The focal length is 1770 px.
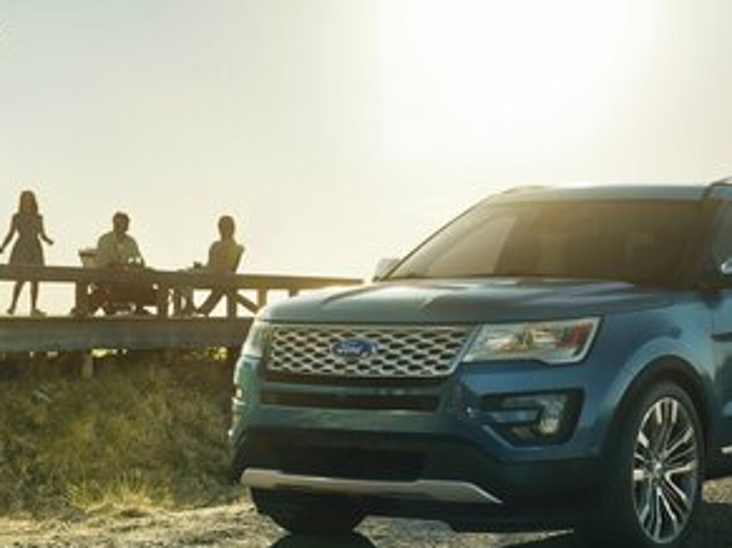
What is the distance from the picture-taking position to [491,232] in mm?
10134

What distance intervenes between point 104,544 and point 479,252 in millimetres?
2648

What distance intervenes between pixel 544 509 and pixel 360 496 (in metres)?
0.86

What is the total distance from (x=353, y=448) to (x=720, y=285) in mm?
2205

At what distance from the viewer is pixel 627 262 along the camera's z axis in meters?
9.24

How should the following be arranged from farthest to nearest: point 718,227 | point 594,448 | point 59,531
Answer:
point 59,531 → point 718,227 → point 594,448

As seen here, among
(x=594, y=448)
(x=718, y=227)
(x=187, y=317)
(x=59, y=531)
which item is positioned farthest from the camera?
(x=187, y=317)

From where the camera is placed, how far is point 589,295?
27.4 feet

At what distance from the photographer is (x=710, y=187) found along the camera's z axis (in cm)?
967

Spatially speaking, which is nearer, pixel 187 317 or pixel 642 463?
pixel 642 463

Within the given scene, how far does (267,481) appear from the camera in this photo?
847cm

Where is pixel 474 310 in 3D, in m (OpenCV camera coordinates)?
(0.50, 0.17, 8.07)

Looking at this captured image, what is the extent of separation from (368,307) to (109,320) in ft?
44.4

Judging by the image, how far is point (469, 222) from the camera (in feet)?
33.2

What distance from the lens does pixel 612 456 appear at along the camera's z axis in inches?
316

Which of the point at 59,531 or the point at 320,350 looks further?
the point at 59,531

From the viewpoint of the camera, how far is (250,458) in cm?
855

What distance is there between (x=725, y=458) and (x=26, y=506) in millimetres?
8996

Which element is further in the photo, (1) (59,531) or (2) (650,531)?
(1) (59,531)

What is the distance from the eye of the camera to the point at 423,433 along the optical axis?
26.0ft

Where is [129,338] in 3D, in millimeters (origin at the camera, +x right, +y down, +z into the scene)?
(-2883, 786, 21740)

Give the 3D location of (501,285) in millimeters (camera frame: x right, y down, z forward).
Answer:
(663, 55, 8595)

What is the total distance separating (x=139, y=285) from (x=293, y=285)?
3.08 metres
